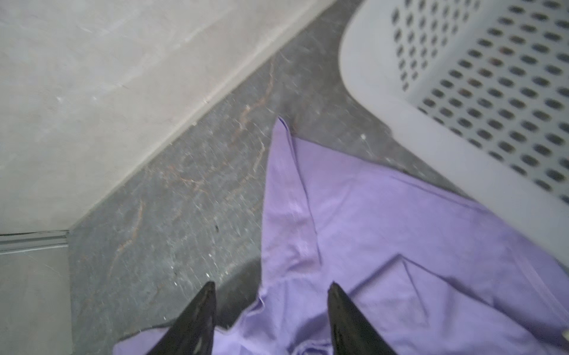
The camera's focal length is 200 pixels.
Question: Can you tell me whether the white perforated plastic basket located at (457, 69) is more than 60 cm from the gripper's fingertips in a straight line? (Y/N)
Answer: N

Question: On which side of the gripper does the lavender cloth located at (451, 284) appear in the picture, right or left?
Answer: right

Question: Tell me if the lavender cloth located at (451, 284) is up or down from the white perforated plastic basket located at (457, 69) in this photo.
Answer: down

